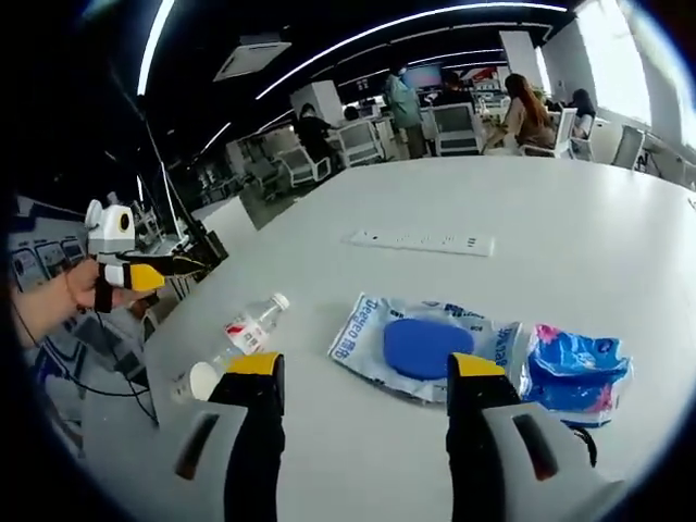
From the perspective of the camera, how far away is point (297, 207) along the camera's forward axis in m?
0.867

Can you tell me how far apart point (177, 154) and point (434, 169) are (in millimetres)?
5427

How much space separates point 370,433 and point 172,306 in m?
2.026

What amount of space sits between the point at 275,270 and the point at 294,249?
0.081 metres

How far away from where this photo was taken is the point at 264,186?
4.435 m

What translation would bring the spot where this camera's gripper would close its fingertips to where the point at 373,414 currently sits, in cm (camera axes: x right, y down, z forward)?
(0.1, 11.6, 7.1)

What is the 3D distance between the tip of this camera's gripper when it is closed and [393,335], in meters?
0.148

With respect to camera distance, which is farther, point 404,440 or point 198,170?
point 198,170

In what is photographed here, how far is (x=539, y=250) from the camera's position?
296mm

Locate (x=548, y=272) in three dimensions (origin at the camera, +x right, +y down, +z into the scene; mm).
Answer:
(277, 30, 256)

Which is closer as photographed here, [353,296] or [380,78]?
[353,296]

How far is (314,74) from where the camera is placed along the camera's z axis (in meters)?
4.001

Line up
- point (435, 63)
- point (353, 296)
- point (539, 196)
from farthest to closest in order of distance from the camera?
point (435, 63) → point (539, 196) → point (353, 296)

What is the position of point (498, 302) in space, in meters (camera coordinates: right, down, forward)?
(0.180, 0.066, 0.258)

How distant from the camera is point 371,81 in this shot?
282.1 centimetres

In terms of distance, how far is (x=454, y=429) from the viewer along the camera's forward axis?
0.210ft

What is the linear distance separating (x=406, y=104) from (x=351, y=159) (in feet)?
3.360

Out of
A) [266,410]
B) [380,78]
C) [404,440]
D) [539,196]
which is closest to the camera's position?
[266,410]

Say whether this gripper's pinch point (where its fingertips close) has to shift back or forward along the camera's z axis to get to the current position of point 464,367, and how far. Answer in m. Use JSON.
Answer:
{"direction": "back", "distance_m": 0.044}

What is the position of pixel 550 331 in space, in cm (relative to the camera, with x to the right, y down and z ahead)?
(21.5, 9.0, 18.3)

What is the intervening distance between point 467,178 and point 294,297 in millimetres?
564

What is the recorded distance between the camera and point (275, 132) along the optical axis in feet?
14.858

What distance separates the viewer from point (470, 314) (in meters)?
0.253

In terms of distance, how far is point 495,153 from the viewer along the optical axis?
155.5cm

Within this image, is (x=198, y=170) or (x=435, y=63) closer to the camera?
(x=435, y=63)

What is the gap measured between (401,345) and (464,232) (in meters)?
0.260

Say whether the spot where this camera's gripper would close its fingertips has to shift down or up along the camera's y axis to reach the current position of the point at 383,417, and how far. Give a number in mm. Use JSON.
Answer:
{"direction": "down", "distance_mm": 116}
